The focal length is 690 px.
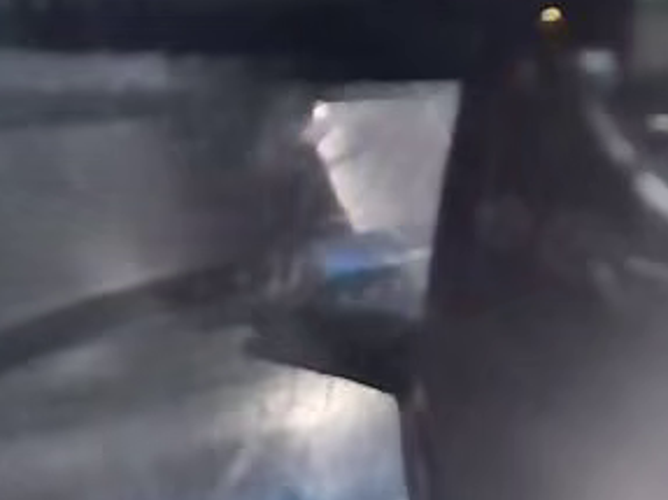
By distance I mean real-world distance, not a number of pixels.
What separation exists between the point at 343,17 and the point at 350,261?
0.118ft

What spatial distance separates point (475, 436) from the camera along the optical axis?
2.62 inches

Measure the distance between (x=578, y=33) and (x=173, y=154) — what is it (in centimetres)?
4.4

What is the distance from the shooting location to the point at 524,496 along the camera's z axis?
0.065 m

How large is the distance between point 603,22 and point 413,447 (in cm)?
4.5

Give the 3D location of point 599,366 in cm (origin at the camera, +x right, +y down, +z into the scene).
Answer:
(2.1, 0.9, 5.7)

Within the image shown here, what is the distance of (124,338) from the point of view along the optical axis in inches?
3.35

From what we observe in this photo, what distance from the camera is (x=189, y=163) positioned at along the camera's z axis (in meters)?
0.078

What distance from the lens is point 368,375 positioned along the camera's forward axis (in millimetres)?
92

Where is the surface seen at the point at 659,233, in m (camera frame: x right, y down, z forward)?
(0.023, -0.001, 0.051)

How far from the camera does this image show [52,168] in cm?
7.3

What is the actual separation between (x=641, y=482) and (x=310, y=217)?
4.4 cm

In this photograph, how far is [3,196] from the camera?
0.073m

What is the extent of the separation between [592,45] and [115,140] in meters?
0.048

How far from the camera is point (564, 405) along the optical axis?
60mm

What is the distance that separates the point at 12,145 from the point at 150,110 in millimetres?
15

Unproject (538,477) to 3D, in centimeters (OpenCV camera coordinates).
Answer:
(1.8, 2.0, 6.4)

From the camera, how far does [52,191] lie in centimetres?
7.4
